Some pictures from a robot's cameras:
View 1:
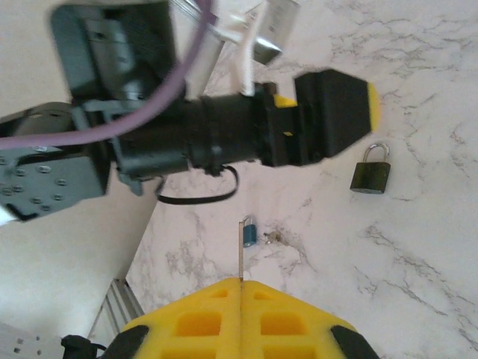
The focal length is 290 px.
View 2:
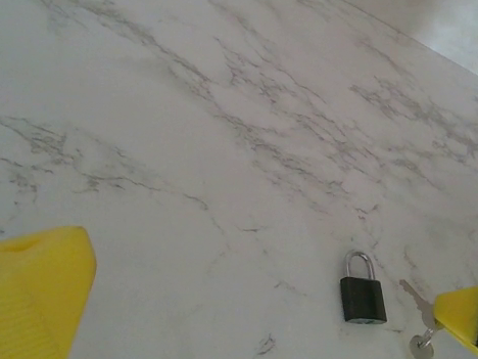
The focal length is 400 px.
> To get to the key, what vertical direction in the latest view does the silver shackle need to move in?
Down.
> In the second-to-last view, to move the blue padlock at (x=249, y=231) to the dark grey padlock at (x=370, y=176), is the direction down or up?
Up.
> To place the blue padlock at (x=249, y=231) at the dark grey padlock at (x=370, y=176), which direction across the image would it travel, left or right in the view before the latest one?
Right.
